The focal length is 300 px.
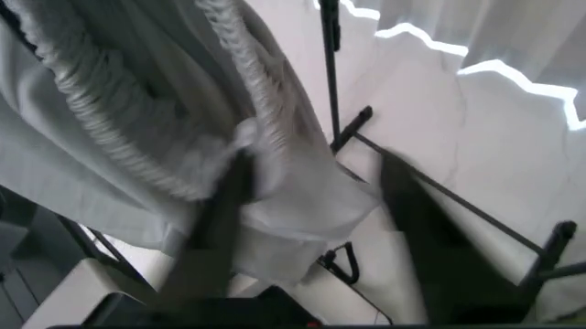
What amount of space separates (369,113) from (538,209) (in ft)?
2.051

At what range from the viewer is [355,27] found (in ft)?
4.601

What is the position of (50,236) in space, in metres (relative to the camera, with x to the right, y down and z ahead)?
(-0.261, 0.080, 0.317)

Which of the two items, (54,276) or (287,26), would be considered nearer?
(54,276)

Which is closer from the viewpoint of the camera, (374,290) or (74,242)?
(74,242)

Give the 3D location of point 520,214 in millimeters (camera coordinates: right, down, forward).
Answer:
(716, 160, 903)

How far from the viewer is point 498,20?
1017mm

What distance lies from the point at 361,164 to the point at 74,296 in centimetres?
93.0

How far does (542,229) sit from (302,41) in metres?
1.192

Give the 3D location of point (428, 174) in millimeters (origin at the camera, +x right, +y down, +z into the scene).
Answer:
(479, 38, 1016)

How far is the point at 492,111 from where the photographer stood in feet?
3.551

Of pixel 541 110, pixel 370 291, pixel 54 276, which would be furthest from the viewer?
pixel 541 110

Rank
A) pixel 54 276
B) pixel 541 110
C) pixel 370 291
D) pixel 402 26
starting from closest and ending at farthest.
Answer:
pixel 54 276 → pixel 370 291 → pixel 541 110 → pixel 402 26

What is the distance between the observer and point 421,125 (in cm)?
110.8

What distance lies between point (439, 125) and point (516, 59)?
38.7cm

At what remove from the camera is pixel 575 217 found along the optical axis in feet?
2.859

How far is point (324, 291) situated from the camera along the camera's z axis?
668 mm

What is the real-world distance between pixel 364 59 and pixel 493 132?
58.8 centimetres

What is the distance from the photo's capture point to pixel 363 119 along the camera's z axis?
1.136 metres

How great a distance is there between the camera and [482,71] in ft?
3.825

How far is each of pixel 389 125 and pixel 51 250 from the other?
1066 millimetres

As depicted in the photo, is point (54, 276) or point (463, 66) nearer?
point (54, 276)

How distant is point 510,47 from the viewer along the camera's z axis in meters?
1.079
